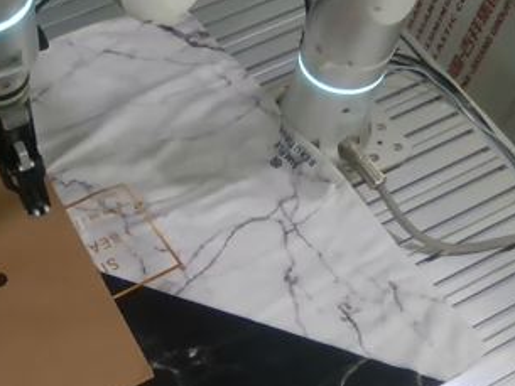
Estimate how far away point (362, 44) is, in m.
1.001
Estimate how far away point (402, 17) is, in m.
0.983
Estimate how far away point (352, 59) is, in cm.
102.6
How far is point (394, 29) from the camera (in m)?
0.993
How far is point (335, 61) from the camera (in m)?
1.038
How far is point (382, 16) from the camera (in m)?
0.956
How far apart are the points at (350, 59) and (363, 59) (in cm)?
1.7
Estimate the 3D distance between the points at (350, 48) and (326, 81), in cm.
7.1
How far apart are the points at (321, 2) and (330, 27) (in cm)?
3.7
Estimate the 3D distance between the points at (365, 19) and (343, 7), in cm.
3.1
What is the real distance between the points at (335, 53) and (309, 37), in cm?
4.8
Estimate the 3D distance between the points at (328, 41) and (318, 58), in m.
0.036
